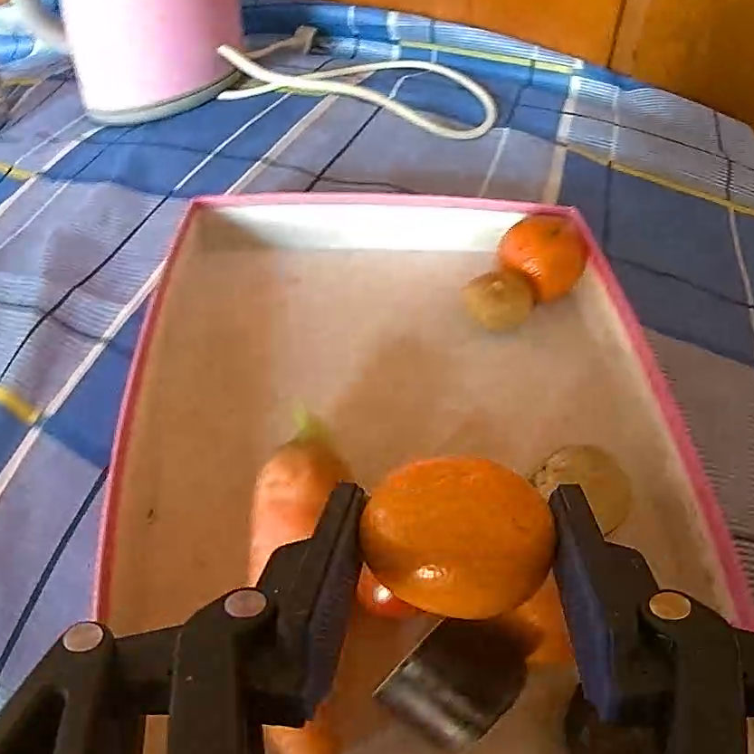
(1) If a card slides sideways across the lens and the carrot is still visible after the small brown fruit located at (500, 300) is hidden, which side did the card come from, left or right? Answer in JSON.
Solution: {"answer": "right"}
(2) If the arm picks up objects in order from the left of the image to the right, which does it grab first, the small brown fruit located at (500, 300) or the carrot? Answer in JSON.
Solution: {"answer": "the carrot"}
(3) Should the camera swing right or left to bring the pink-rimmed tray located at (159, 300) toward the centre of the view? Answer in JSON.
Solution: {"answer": "left"}
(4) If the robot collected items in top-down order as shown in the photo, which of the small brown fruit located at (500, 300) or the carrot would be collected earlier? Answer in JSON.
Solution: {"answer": "the small brown fruit"}
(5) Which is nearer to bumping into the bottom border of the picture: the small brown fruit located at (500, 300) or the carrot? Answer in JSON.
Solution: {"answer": "the carrot"}
